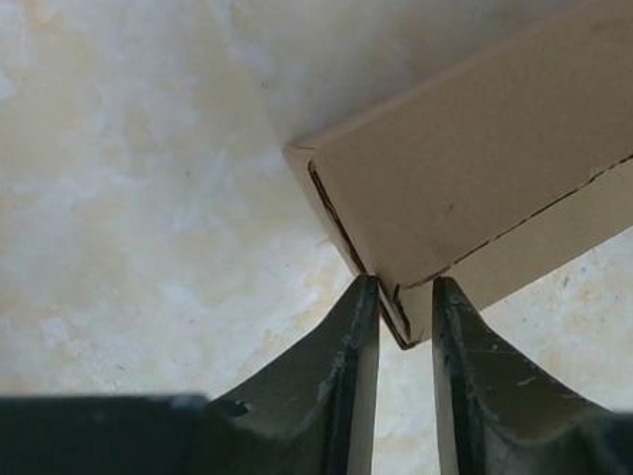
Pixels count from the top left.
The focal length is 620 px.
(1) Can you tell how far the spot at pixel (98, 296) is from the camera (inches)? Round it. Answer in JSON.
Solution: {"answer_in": 14}
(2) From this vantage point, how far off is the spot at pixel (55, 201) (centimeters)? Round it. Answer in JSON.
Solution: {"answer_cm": 34}
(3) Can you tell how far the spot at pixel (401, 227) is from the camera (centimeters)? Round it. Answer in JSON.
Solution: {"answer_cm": 16}
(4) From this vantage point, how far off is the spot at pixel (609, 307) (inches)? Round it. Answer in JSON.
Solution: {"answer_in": 15}
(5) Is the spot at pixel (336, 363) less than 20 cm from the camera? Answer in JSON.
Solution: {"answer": true}
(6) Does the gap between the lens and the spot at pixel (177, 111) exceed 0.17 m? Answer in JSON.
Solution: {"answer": true}
